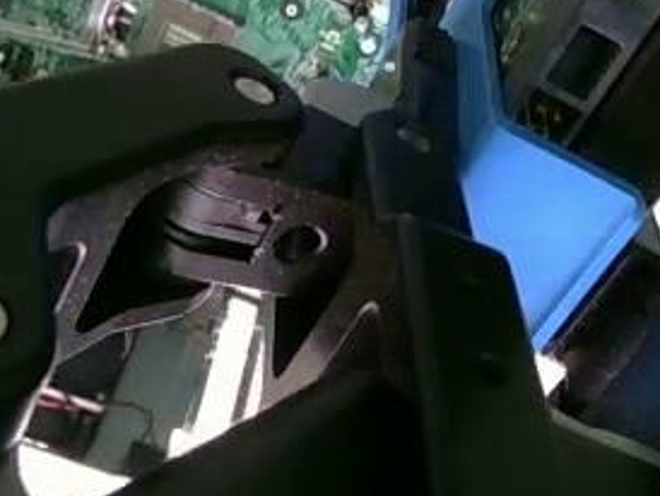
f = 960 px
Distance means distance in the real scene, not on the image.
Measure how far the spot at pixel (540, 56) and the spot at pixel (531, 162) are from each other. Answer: ~0.019m
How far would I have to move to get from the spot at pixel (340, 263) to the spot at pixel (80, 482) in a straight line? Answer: ~0.315m
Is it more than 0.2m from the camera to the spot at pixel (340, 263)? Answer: no
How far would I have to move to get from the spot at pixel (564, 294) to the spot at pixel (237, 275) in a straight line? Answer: ~0.046m
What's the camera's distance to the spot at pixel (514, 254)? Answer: ~0.129m
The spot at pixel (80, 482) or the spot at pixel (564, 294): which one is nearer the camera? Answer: the spot at pixel (564, 294)
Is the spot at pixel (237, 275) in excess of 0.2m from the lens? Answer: no
